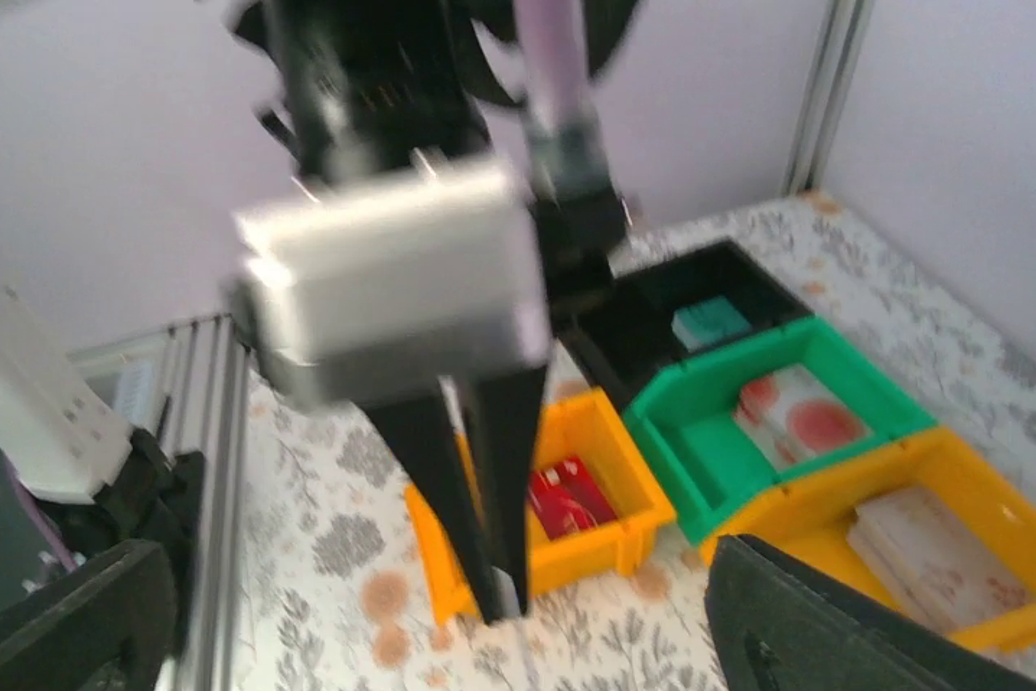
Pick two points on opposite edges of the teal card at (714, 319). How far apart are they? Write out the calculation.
Real size ≈ 6.3 cm
Opposite edges: (675, 334), (737, 312)
Size in the image = √((737 − 675)² + (334 − 312)²) = 66 px
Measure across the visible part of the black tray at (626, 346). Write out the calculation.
Real size ≈ 18.5 cm
Opposite edges: (578, 364), (765, 270)
Size in the image = √((765 − 578)² + (364 − 270)²) = 209 px
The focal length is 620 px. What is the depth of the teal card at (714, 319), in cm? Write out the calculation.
Depth = focal length × real size / size in the image = 620 × 6.3 / 66 = 59.2 cm
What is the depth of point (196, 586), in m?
0.530
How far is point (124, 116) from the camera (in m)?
0.587
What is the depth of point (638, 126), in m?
0.679
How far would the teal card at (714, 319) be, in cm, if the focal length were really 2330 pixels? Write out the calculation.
Depth = focal length × real size / size in the image = 2330 × 6.3 / 66 = 222.4 cm
